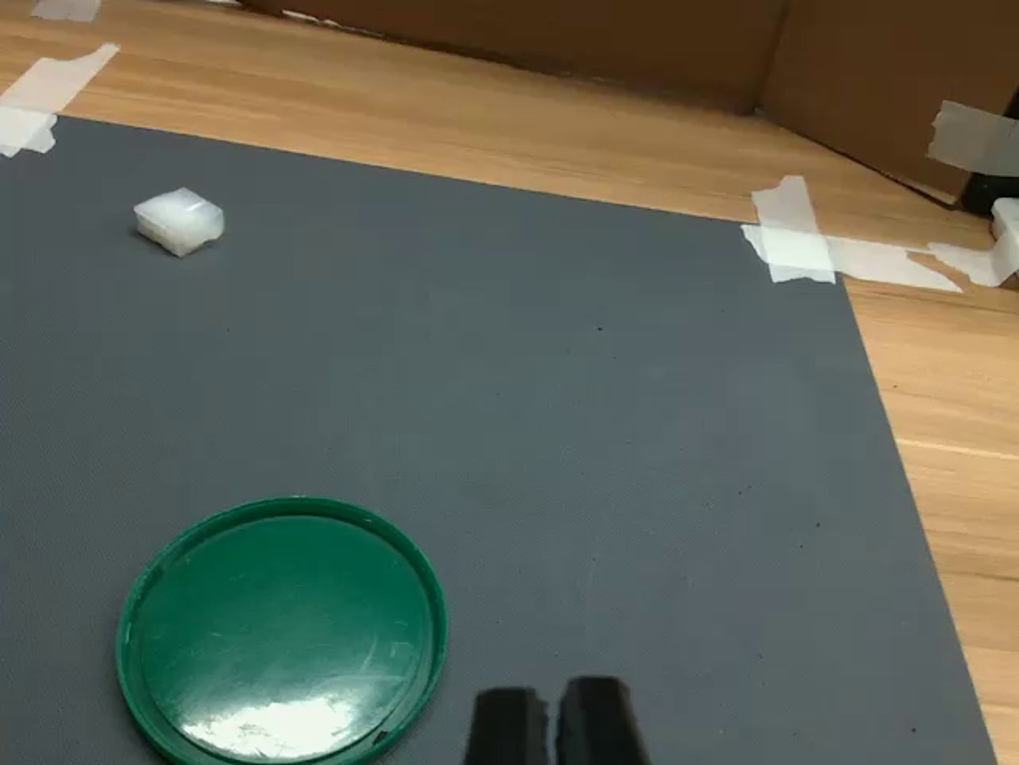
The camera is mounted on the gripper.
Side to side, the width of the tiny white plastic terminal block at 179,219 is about 3 centimeters.
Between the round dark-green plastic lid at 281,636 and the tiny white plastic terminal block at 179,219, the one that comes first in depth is the round dark-green plastic lid.
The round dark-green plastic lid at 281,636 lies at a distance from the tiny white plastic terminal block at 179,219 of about 20 centimeters.
